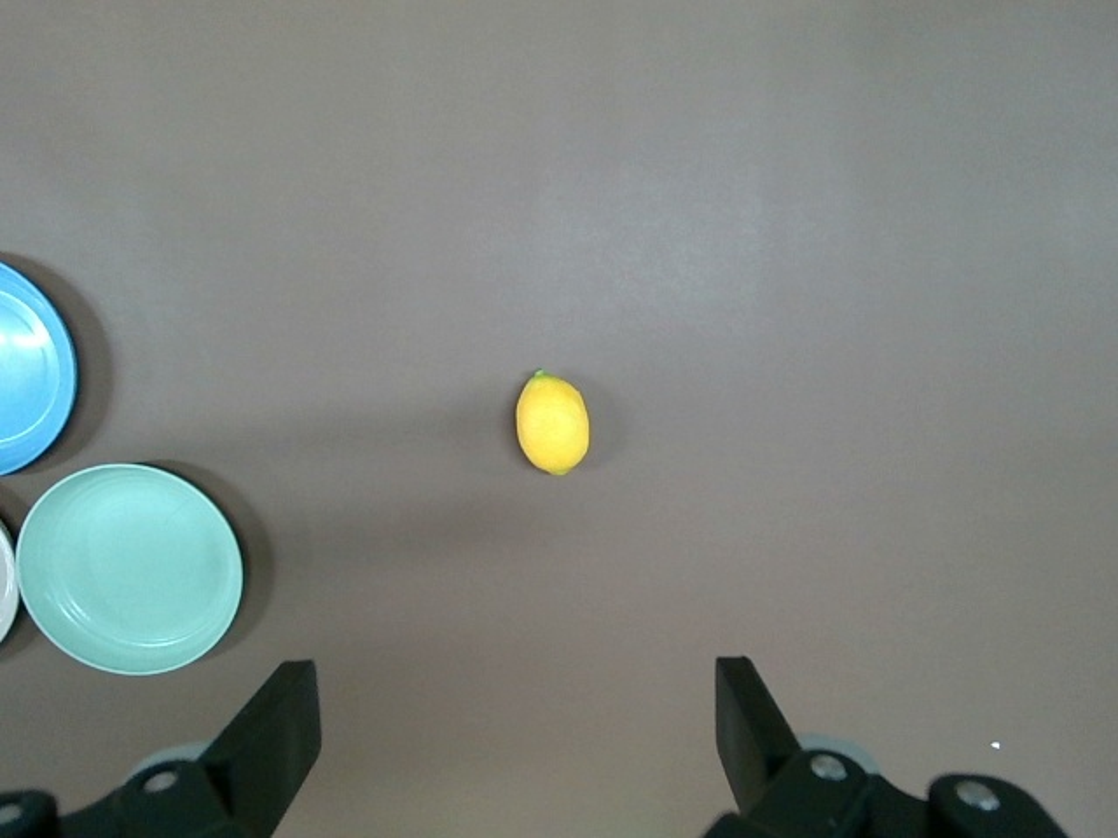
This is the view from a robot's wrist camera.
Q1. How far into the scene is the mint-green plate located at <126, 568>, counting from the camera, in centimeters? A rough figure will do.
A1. 61 cm

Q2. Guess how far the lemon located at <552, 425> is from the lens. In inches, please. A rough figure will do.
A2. 22 in

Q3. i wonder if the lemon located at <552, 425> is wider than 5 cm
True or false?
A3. true

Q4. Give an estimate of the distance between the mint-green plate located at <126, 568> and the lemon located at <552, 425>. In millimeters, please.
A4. 418 mm

